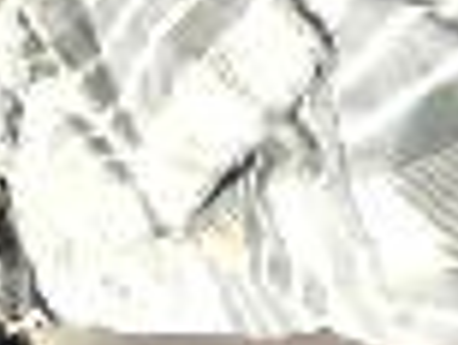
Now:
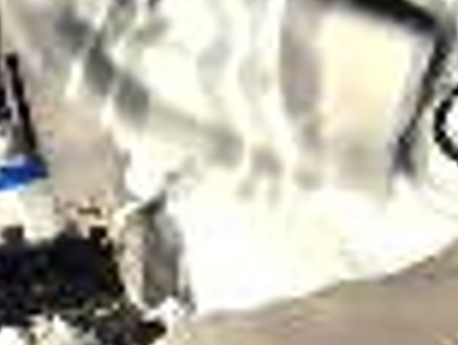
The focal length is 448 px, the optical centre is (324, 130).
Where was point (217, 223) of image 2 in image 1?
[94, 244]
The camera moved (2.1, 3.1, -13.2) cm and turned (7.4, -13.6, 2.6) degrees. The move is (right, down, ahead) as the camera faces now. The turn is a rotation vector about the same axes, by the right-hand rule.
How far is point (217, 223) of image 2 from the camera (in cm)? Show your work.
In image 1: (94, 244)
Lens distortion: too large to triangulate
Estimated depth ~ 43.3 cm
